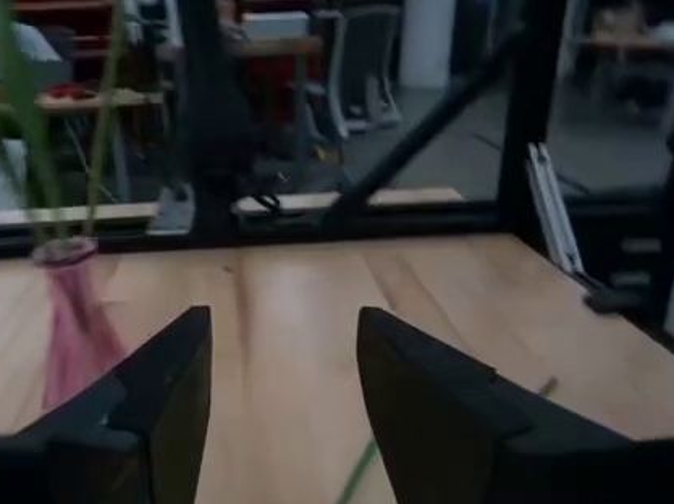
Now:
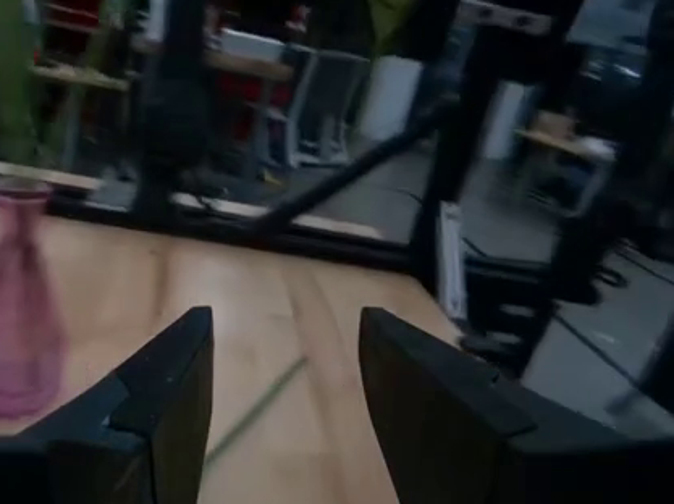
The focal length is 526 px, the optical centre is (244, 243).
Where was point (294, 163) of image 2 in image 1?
[345, 133]
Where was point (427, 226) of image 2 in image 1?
[517, 176]
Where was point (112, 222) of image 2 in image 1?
[177, 246]
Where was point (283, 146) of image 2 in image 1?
[330, 118]
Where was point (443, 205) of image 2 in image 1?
[532, 148]
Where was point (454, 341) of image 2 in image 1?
[580, 301]
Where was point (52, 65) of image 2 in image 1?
[89, 95]
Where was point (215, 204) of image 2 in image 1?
[280, 202]
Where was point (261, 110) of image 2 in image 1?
[299, 88]
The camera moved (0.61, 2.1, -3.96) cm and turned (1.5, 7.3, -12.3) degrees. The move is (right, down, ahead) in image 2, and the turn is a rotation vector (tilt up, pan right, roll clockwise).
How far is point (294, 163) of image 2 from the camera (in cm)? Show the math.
Same point in image 1: (345, 133)
Lens distortion: small
Corrected for the turn = (345, 133) rotated by (-1.5, -7.3, 12.3) degrees = (296, 165)
Shift in x = 296 − 294 = 2 px, too small to triangulate
Estimated depth ≈ 303.7 cm
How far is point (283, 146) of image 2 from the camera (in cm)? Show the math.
Same point in image 1: (330, 118)
Lens distortion: small
Corrected for the turn = (330, 118) rotated by (-1.5, -7.3, 12.3) degrees = (285, 148)
Shift in x = 285 − 283 = 2 px, too small to triangulate
Estimated depth ≈ 300.2 cm
